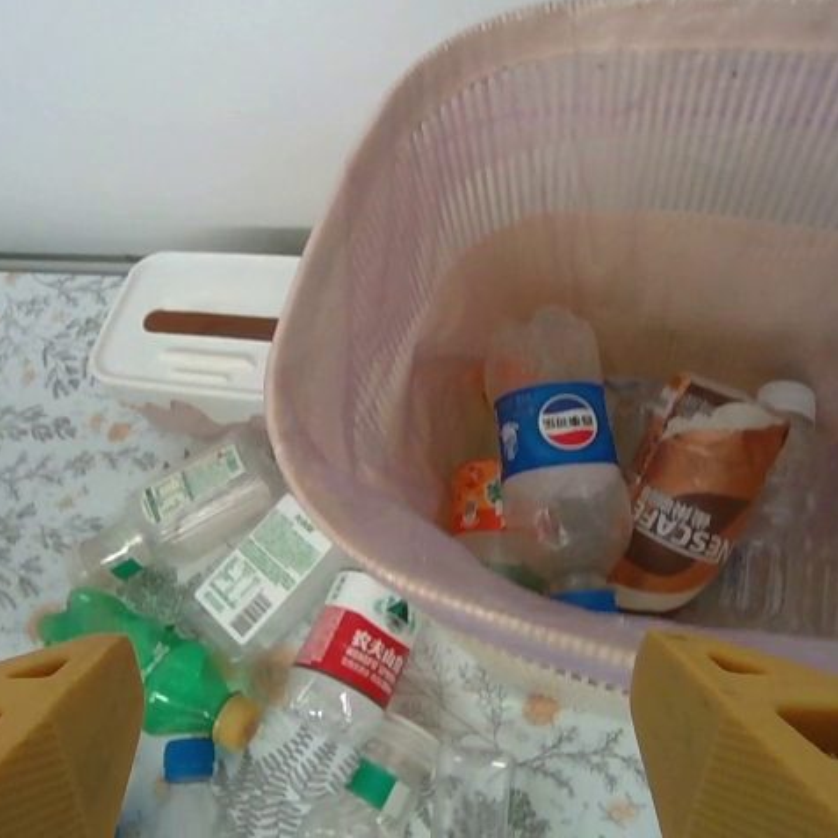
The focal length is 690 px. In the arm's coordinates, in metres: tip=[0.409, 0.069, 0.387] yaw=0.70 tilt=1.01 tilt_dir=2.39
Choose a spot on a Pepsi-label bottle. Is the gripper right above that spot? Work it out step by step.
Pepsi-label bottle: at (554, 443)
Going straight down, the gripper lands at: (507, 786)
Gap right in the image ≈ 0.042 m
Gap up in the image ≈ 0.131 m
Image right, in the arm's axes = (cos(yaw), sin(yaw)) = (cos(0.70), sin(0.70)) = (0.765, 0.644)
Image up, in the arm's axes = (-sin(yaw), cos(yaw)) = (-0.644, 0.765)
Move = gap right × image right + gap up × image up = 0.042 × (0.765, 0.644) + 0.131 × (-0.644, 0.765) = (-0.052, 0.127) m
New position = tip + move = (0.409, 0.069) + (-0.052, 0.127) = (0.357, 0.196) m
Distance to move = √((-0.052)² + 0.127²) = 0.137 m
Lined up (within 0.02 m)? 0.137 ≥ 0.02, so no
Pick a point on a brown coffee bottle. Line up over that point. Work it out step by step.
Brown coffee bottle: at (698, 496)
Going straight down, the gripper lands at: (507, 786)
Gap right in the image ≈ 0.100 m
Gap up in the image ≈ 0.104 m
Image right, in the arm's axes = (cos(yaw), sin(yaw)) = (cos(0.70), sin(0.70)) = (0.765, 0.644)
Image up, in the arm's axes = (-sin(yaw), cos(yaw)) = (-0.644, 0.765)
Move = gap right × image right + gap up × image up = 0.100 × (0.765, 0.644) + 0.104 × (-0.644, 0.765) = (0.010, 0.144) m
New position = tip + move = (0.409, 0.069) + (0.010, 0.144) = (0.419, 0.213) m
Distance to move = √(0.010² + 0.144²) = 0.144 m
Lined up to begin with (within 0.02 m)? 0.144 ≥ 0.02, so no
